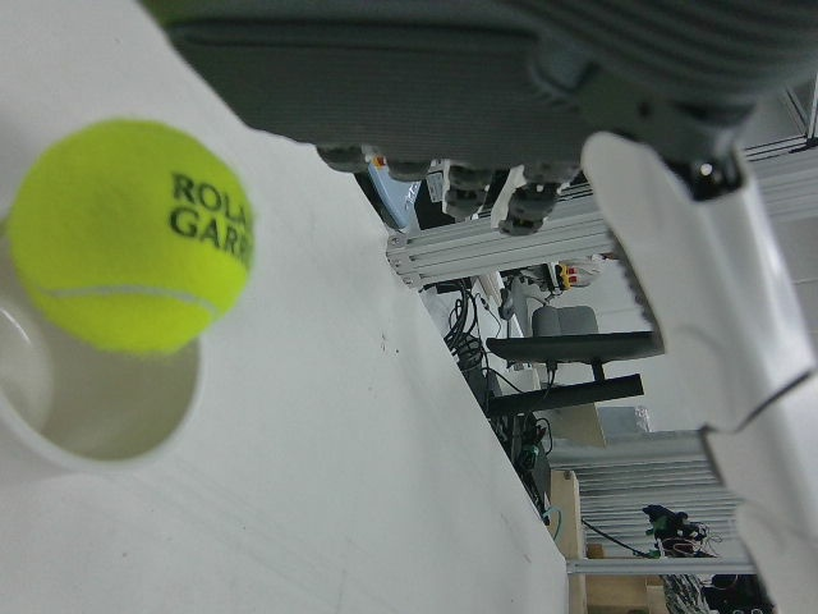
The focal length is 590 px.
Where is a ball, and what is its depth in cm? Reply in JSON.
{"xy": [132, 220], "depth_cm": 16.3}
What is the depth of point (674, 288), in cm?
8.6
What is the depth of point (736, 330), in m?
0.08
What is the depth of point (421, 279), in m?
0.69
